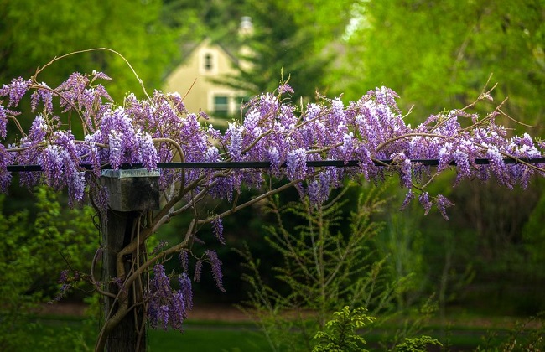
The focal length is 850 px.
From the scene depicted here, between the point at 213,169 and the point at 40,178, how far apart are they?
3.69ft

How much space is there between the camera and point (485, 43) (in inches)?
661

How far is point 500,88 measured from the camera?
63.1 ft

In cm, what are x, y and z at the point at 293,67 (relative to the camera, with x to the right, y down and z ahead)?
(51, -271, 2127)

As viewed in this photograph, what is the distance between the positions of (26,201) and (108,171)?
10928 mm

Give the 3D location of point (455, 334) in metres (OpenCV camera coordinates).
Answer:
(2.88, 2.50, 13.38)

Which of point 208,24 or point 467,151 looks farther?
point 208,24

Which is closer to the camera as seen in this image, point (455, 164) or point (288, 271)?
point (455, 164)

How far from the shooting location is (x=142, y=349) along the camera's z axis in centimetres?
556

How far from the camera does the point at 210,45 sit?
4541 cm

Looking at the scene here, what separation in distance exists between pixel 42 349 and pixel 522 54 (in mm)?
9989

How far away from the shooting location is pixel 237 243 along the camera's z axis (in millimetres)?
15789

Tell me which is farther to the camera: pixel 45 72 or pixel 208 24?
pixel 208 24

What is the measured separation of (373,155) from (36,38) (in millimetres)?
13502

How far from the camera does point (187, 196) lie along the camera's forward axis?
7.61 m

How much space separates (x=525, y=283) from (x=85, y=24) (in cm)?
1162

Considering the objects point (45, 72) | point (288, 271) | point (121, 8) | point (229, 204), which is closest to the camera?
point (288, 271)

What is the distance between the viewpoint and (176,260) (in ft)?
50.9

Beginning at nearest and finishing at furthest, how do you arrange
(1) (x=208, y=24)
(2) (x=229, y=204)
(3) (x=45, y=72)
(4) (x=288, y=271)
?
(4) (x=288, y=271)
(2) (x=229, y=204)
(3) (x=45, y=72)
(1) (x=208, y=24)

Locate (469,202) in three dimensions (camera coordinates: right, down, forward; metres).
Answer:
(4.37, 0.59, 18.95)

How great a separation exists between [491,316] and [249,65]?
37103mm

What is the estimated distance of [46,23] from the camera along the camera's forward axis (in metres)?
18.4

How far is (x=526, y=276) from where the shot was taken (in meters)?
17.9
